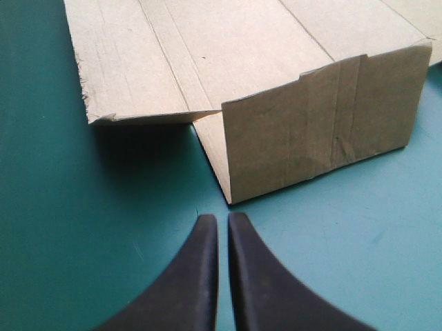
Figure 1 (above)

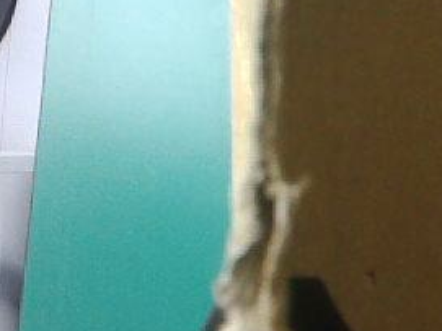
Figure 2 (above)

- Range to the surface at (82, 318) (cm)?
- 55 cm
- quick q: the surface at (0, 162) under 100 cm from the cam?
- no
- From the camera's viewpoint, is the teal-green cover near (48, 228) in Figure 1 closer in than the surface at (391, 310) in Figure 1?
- no
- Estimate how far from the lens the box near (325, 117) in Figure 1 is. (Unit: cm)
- 26 cm
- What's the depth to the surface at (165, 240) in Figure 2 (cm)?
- 48 cm
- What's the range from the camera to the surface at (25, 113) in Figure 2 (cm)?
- 235 cm
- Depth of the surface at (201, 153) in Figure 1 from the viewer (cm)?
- 32 cm
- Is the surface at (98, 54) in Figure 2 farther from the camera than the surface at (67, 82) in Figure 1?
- yes
